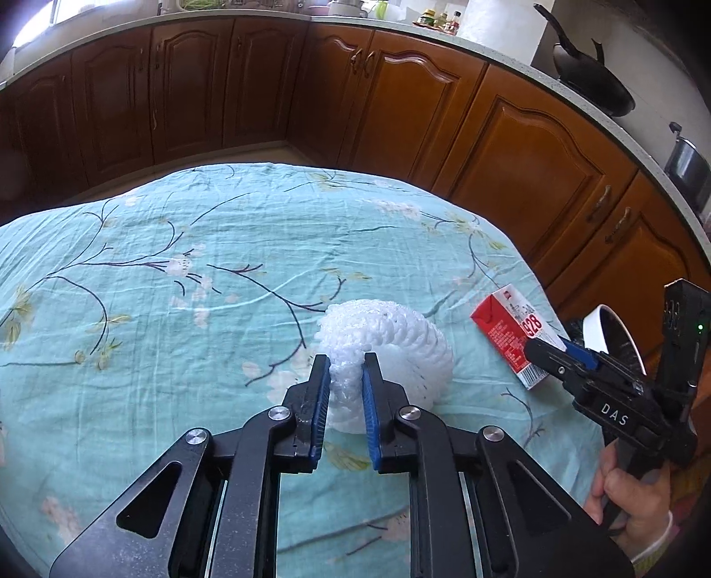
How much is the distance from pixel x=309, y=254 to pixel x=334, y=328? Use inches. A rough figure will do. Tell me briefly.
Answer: They're about 4 in apart.
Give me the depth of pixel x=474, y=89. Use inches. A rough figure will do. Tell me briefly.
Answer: That's 20 in.
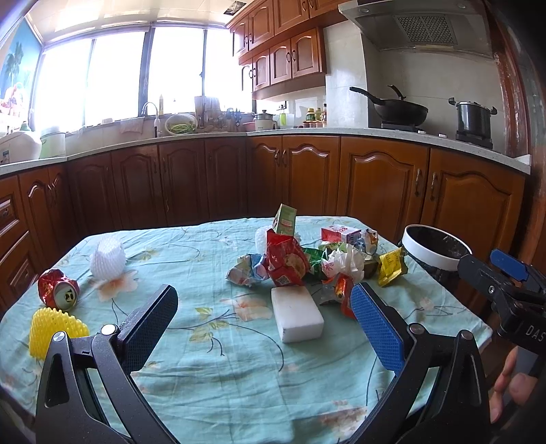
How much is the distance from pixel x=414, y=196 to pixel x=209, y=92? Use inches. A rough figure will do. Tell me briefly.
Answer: They're about 86 in apart.
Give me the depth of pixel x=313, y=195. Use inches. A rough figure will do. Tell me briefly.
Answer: That's 46 in.
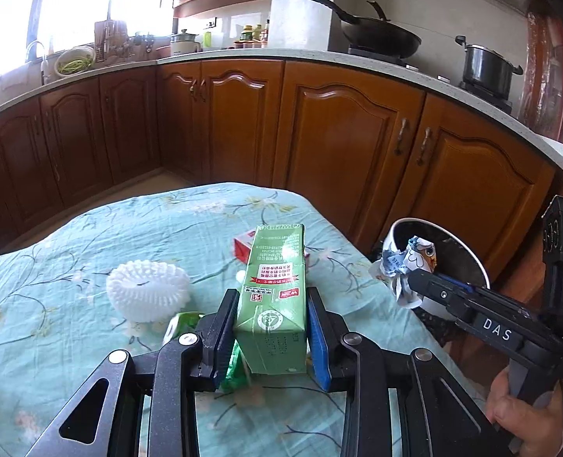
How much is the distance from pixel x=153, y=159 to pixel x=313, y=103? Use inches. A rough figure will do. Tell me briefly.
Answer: They're about 44 in apart.
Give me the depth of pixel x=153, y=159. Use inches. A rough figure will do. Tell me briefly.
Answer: That's 53 in.
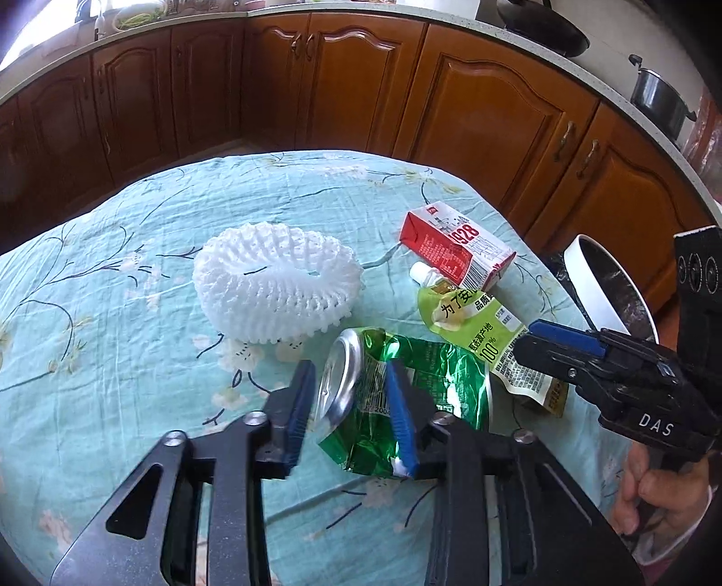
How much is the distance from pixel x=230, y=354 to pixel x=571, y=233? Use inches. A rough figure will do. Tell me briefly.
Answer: They're about 29 in apart.
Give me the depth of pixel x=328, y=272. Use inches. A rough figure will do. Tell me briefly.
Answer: That's 6 in.
